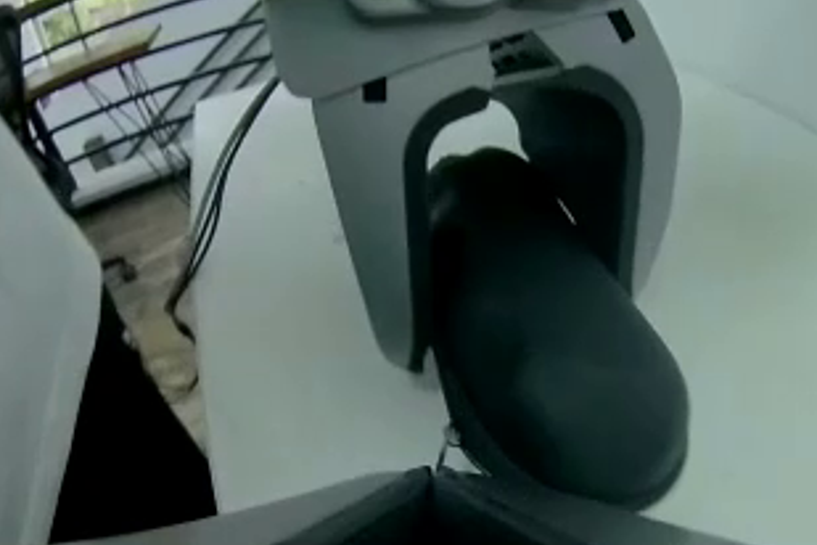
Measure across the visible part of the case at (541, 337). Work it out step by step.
Physical span ≈ 6.9 cm
Endpoints: (447, 403), (618, 284)
Span in pixels = sqrt((618 - 447)^2 + (403 - 284)^2) = 208 px
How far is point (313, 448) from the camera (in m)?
0.140
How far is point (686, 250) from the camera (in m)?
0.213
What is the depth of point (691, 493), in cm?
12.2
